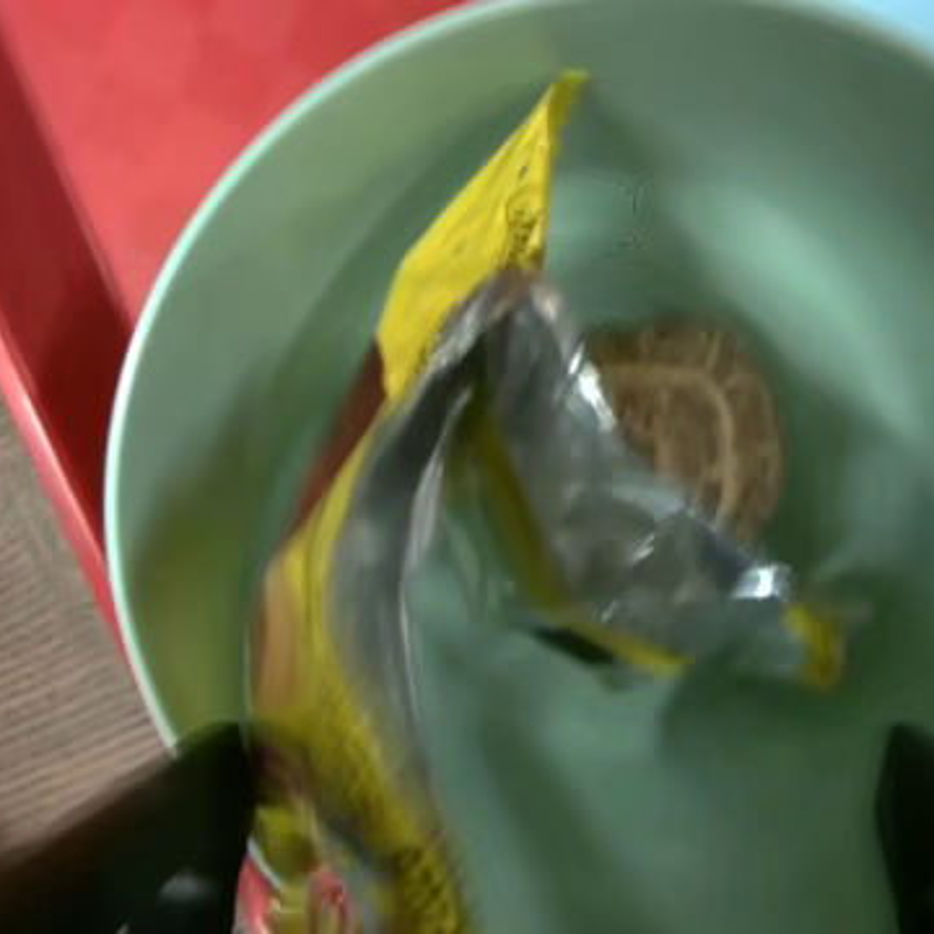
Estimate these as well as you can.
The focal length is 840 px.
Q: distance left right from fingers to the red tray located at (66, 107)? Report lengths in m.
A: Best guess: 0.078m left.
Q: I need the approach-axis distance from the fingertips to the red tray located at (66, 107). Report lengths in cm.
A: About 6.9cm, forward only.
